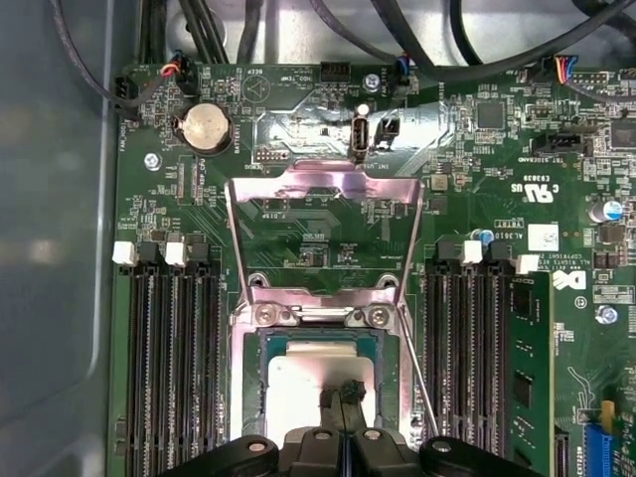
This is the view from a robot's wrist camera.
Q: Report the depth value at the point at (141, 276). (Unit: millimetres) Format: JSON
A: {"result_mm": 165}
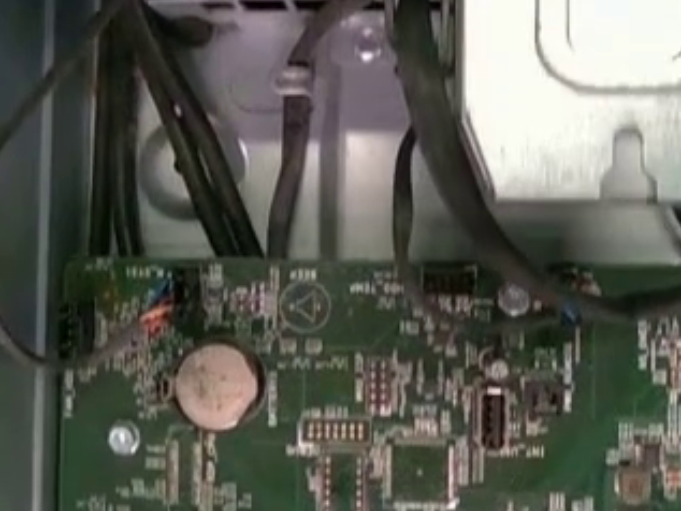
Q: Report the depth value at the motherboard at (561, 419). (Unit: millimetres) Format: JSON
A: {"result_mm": 205}
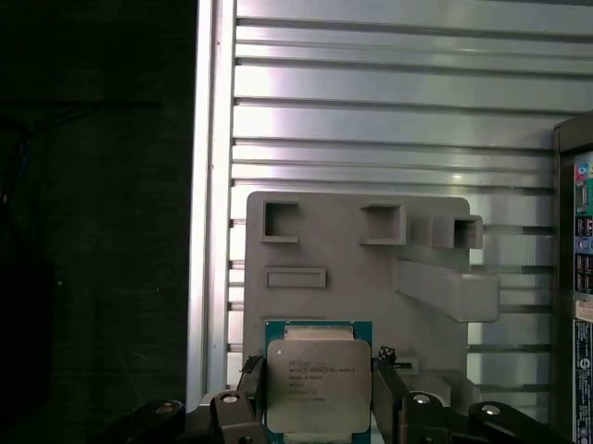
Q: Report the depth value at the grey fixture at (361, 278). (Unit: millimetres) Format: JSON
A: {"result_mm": 353}
